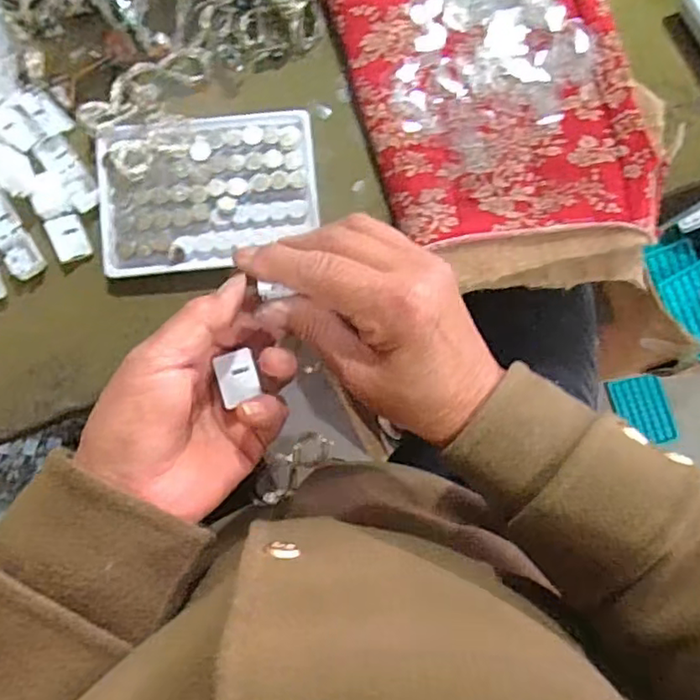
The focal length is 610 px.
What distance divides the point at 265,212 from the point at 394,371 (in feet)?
0.50

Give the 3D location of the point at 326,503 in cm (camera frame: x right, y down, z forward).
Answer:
(-1.5, 10.1, 39.9)

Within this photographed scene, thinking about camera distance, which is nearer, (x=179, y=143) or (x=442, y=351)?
(x=442, y=351)

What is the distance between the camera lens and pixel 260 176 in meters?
0.36

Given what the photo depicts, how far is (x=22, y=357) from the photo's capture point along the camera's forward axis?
361 millimetres

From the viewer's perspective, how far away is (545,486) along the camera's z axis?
0.884 feet

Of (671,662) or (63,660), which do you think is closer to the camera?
(63,660)

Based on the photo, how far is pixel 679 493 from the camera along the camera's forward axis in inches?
10.39

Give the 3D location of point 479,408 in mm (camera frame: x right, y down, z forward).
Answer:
(60, 27, 278)

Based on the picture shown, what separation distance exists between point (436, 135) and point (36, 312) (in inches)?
10.43

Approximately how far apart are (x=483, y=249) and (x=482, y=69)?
0.378ft

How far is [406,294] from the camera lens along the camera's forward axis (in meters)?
0.25

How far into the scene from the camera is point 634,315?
0.86m

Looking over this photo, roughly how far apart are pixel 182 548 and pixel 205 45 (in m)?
0.30

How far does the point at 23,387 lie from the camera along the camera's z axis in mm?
358

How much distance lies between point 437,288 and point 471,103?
169 millimetres

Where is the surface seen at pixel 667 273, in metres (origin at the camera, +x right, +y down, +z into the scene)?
(0.443, -0.107, 0.845)

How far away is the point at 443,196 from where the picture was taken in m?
0.37

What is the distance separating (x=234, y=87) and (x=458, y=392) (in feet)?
0.81

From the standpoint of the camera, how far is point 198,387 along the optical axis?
0.30 m

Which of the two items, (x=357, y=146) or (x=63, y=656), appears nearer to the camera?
(x=63, y=656)

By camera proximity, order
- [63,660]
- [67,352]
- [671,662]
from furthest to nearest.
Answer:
[67,352] → [671,662] → [63,660]

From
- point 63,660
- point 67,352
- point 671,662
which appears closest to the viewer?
point 63,660
